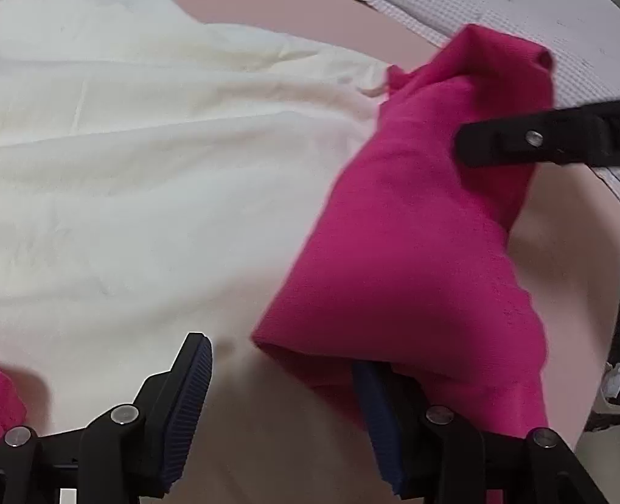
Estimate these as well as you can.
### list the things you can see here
cream and bright pink fabric, black gripper parts with dark blue pads, and a pale pinkish surface.

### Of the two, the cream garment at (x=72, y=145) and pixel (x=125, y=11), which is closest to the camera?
cream garment at (x=72, y=145)

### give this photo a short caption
robot grippers handling a garment

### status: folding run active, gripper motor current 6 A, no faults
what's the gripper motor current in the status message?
6 A

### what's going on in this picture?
black grippers are working with a cream and pink piece of fabric laid on a pinkish surface.

